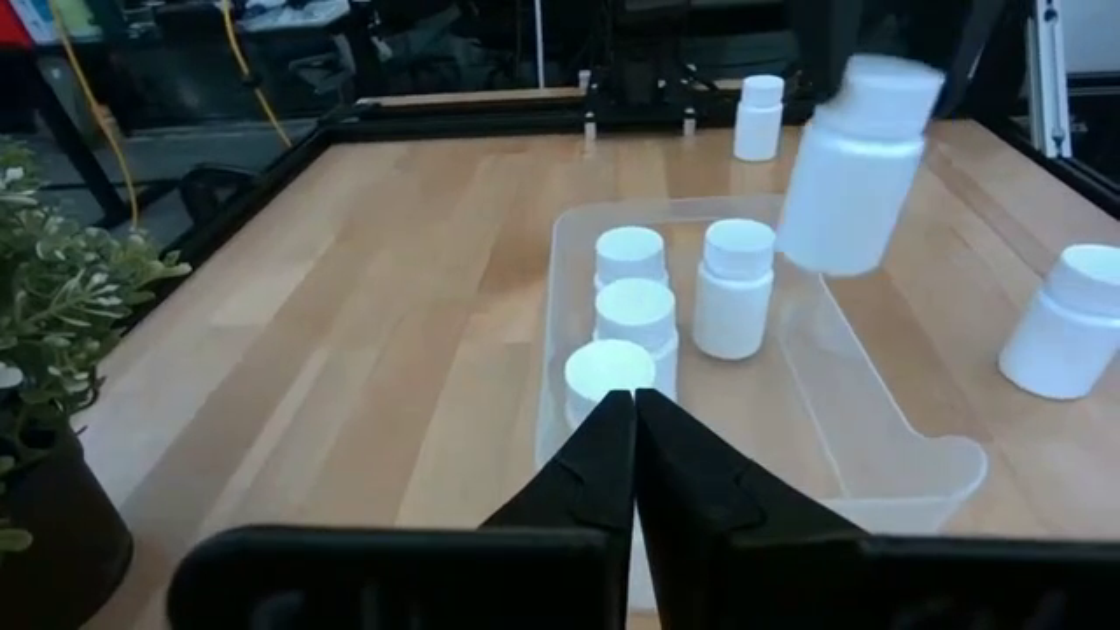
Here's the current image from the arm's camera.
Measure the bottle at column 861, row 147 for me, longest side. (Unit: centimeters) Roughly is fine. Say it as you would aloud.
Seven centimetres
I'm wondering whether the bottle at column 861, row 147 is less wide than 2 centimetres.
No
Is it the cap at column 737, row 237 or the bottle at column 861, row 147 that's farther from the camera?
The cap
